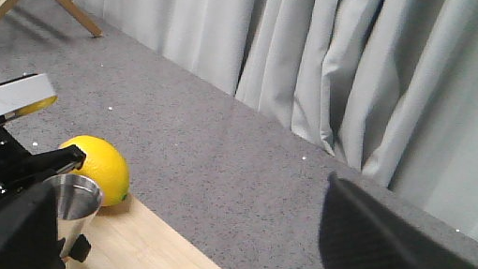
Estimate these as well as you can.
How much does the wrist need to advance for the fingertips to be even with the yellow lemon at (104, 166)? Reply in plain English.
The axial distance from the jaws to the yellow lemon at (104, 166) is 12.1 inches.
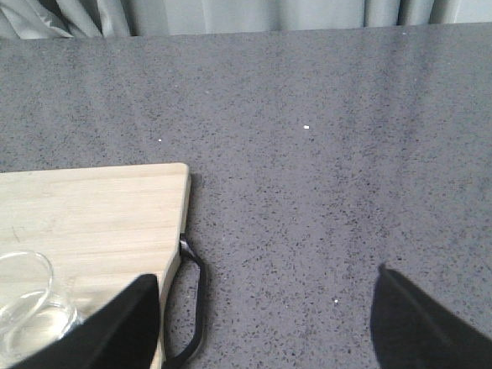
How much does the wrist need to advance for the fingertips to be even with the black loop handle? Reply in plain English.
The axial distance from the jaws to the black loop handle is 3.7 inches.
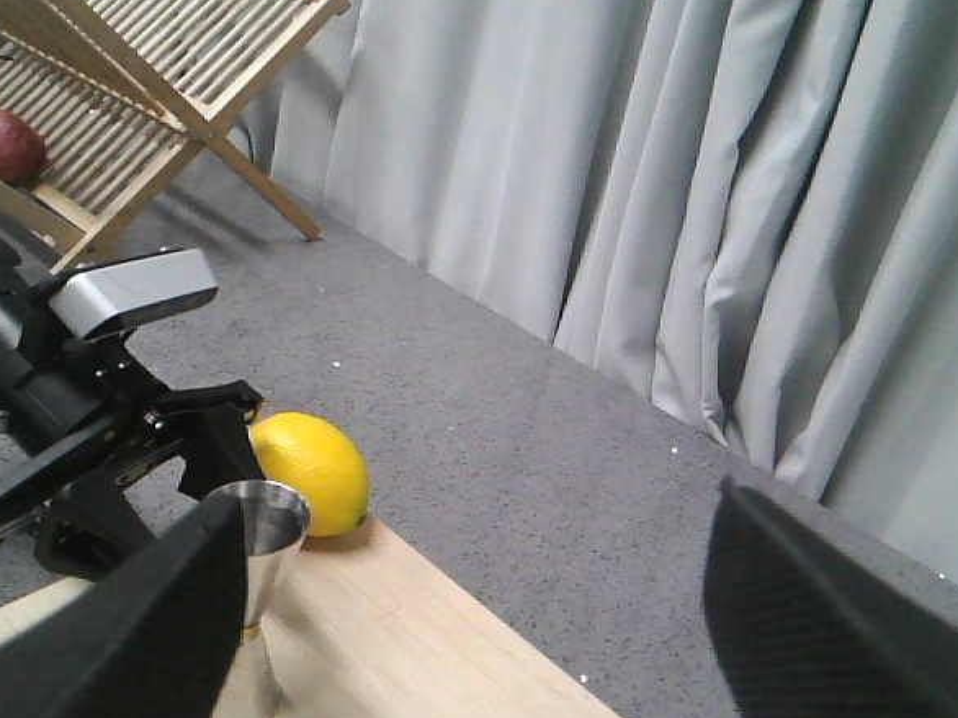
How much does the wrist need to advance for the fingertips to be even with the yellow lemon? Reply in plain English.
The axial distance from the jaws to the yellow lemon is 12.2 inches.
